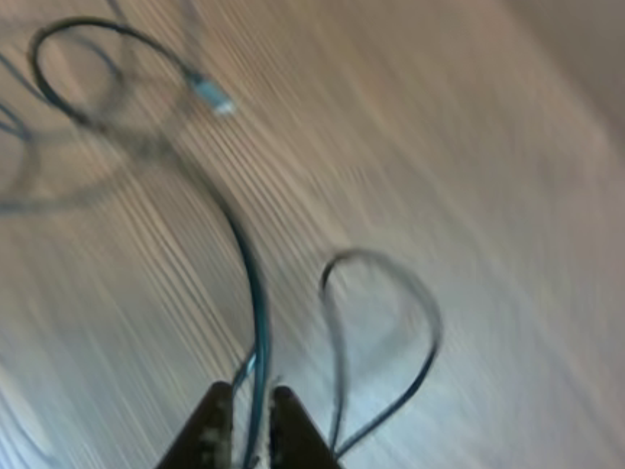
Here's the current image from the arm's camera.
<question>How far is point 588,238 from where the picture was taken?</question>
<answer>Around 43.1 centimeters.</answer>
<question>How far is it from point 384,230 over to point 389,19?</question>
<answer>Around 19.8 centimeters.</answer>
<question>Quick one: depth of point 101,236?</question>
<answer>Around 36.6 centimeters.</answer>
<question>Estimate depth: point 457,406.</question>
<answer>Around 38.6 centimeters.</answer>
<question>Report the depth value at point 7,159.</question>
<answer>Around 36.5 centimeters.</answer>
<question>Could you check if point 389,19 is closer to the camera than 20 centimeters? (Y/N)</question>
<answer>N.</answer>
